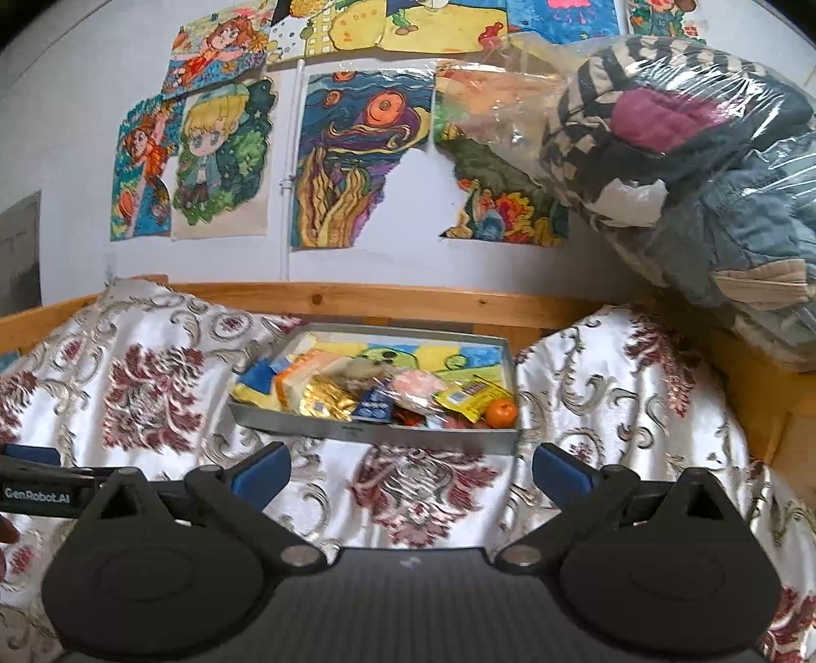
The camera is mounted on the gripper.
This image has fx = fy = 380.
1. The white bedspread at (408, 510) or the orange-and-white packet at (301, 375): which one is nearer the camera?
the white bedspread
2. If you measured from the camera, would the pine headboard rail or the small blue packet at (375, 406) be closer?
the small blue packet
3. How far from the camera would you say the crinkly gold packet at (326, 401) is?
42.4 centimetres
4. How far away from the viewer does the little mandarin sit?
39.8 centimetres
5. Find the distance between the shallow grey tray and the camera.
40.3 centimetres
